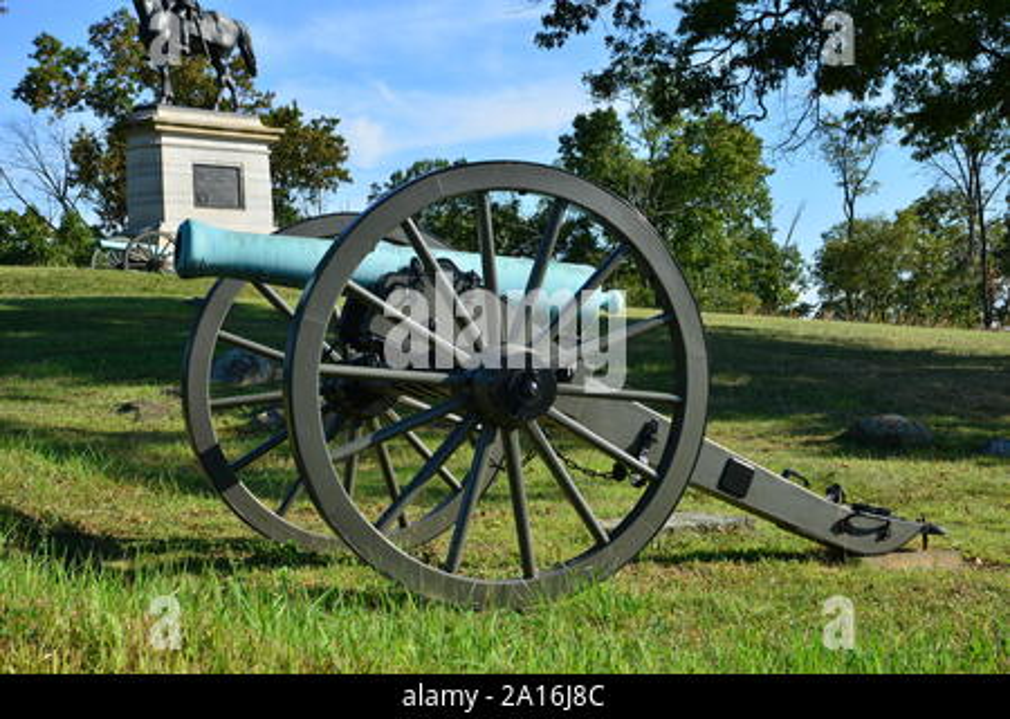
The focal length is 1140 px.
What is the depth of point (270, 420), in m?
8.984
